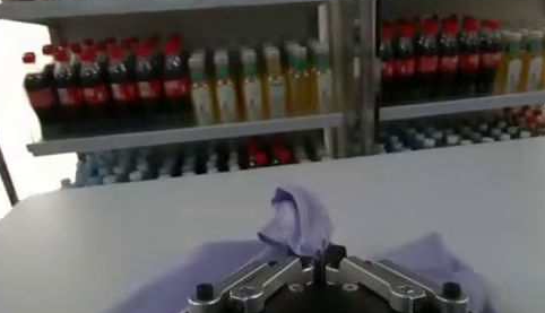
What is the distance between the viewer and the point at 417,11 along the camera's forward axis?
139.8 cm

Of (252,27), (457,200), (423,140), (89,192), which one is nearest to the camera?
(457,200)

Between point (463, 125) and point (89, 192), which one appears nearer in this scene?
point (89, 192)

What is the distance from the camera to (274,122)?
110.5 centimetres

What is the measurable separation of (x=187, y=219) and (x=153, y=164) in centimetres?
84.0

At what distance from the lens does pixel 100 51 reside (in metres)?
1.114

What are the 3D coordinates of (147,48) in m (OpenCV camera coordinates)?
(-0.352, -0.306, 1.077)

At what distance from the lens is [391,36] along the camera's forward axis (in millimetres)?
1128

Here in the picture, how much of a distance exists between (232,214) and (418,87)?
0.902m

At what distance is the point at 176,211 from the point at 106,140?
27.31 inches

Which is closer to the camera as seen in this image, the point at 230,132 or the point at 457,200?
the point at 457,200

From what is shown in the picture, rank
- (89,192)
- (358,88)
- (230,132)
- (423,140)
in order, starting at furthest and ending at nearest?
(423,140) > (230,132) > (358,88) > (89,192)

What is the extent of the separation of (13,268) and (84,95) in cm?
75.0

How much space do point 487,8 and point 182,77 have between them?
1226 millimetres

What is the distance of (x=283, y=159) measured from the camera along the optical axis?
1163mm

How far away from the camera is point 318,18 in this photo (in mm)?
1392

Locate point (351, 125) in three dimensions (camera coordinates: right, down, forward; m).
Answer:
(0.231, -0.089, 1.083)

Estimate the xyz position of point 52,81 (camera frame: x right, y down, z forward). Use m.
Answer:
(-0.595, -0.202, 1.041)

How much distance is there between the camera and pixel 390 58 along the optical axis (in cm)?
110.4

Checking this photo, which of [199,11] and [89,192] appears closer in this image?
[89,192]

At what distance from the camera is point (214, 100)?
109.8 cm

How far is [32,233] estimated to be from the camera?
46.4 cm

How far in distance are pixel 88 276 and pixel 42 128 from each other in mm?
864
